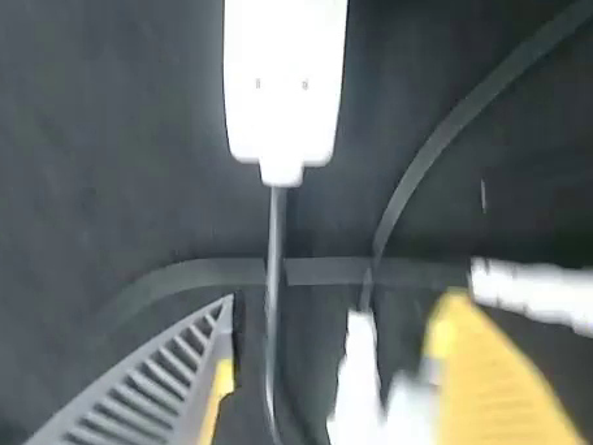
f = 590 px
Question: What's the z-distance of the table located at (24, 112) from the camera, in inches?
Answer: 6 in

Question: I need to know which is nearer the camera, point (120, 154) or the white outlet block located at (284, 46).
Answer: the white outlet block located at (284, 46)

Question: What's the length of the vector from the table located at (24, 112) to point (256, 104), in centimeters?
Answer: 7 cm

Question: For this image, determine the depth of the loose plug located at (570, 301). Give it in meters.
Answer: 0.17 m

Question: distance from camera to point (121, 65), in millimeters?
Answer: 158 mm

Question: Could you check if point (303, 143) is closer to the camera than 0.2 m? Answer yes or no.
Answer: yes

